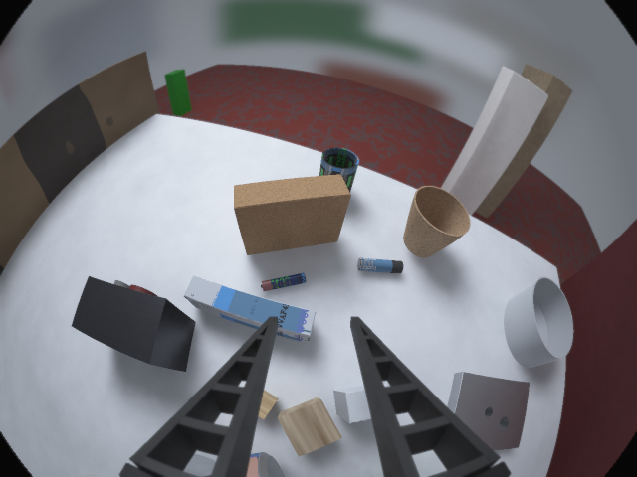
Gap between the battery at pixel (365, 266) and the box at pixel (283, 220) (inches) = 1.3
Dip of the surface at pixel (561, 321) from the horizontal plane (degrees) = 90
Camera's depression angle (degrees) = 54
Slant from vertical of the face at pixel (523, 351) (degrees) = 1
